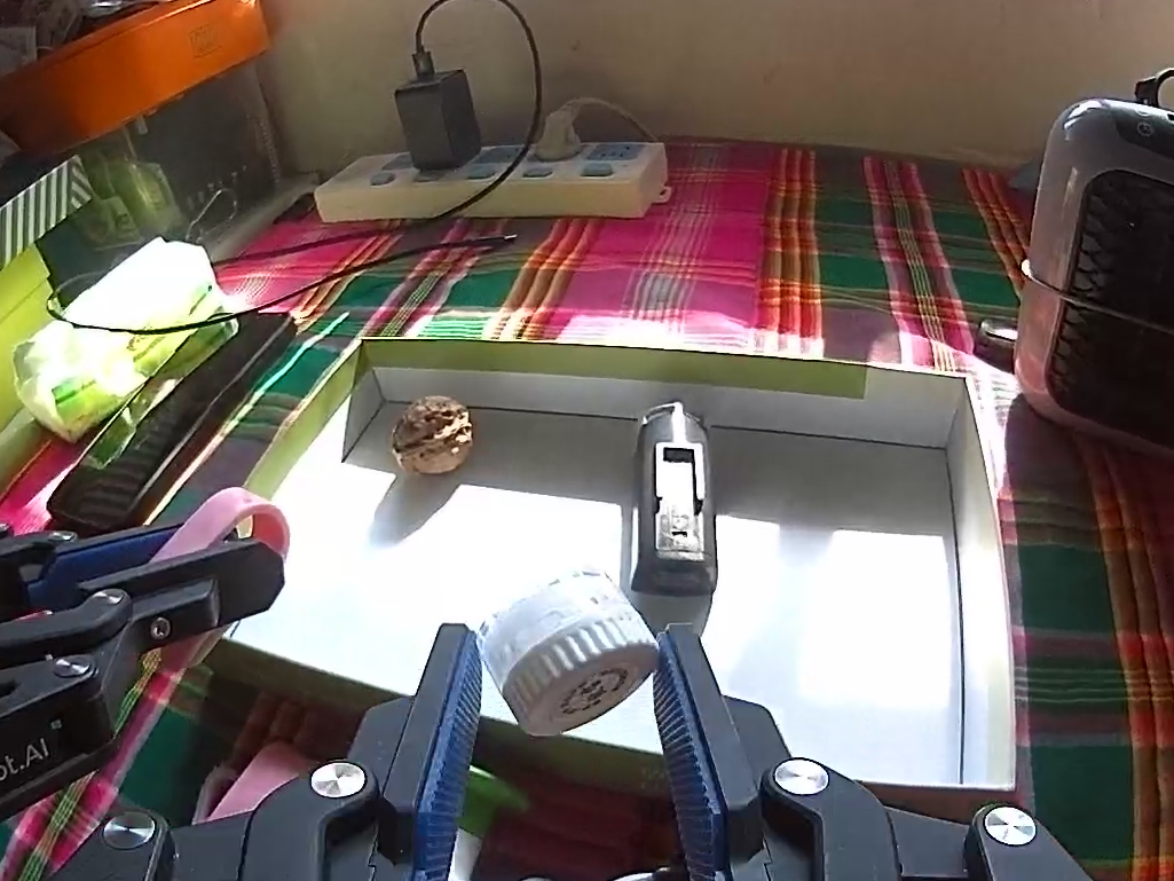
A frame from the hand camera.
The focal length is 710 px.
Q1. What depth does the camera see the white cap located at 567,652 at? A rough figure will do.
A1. 11 centimetres

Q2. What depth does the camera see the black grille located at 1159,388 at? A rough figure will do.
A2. 19 centimetres

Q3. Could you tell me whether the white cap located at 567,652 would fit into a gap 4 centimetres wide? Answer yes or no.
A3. Yes

